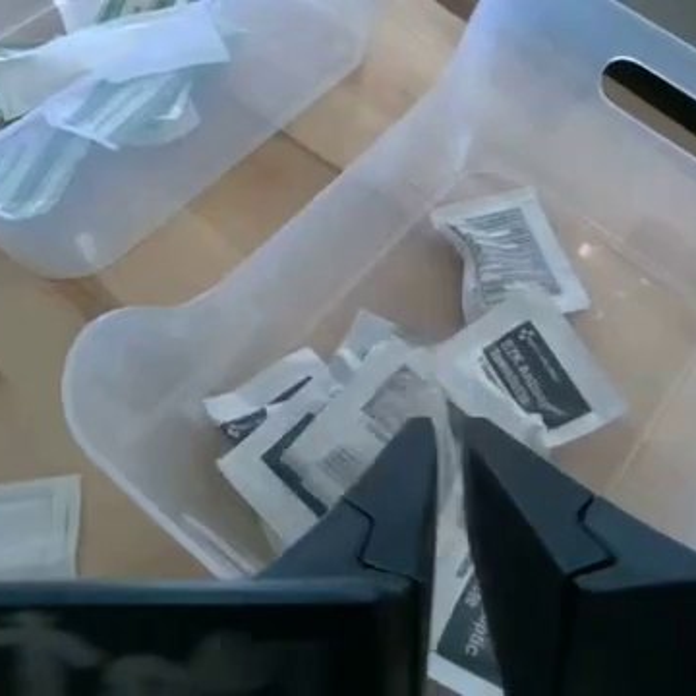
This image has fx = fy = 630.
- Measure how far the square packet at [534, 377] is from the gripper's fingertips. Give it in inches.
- The fingertips are 3.9 inches from the square packet at [534, 377].
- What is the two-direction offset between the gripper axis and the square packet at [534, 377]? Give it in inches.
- Aligning the claw with the square packet at [534, 377] in the gripper's own frame takes 1.3 inches to the right and 1.0 inches down.
